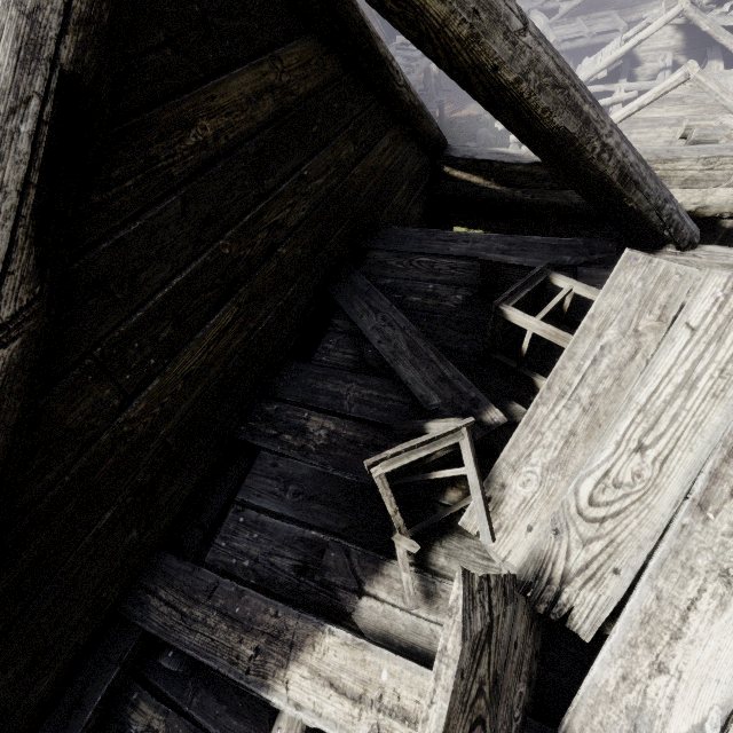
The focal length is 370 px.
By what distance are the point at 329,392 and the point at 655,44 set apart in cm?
3235

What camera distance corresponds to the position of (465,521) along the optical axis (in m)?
1.93

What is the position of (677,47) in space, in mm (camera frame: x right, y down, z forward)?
(18321, -18793, 21594)

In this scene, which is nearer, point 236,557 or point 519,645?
point 519,645

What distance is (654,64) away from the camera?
22375 mm

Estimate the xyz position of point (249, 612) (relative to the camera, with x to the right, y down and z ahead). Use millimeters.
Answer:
(-649, 1359, 2027)

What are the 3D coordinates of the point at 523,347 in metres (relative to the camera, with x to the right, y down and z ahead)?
(1.07, -0.13, 2.48)

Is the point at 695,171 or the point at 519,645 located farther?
the point at 695,171

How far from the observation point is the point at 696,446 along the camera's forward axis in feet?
5.20

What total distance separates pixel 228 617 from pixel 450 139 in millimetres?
32276

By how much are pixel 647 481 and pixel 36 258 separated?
2578 millimetres

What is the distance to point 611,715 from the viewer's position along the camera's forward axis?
140cm

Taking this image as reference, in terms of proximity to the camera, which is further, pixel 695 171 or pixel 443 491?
pixel 695 171

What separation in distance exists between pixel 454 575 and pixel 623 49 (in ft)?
92.0

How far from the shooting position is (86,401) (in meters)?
1.77

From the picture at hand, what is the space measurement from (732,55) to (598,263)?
30.6 m

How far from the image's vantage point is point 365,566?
210 cm

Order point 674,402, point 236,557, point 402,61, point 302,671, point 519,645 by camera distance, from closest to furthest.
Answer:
point 519,645 < point 674,402 < point 302,671 < point 236,557 < point 402,61

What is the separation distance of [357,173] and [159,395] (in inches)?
113

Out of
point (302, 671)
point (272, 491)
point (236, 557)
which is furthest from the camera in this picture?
point (272, 491)

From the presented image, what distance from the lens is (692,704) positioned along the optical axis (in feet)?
4.32

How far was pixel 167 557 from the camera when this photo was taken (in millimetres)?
2307

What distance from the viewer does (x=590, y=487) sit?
1723mm
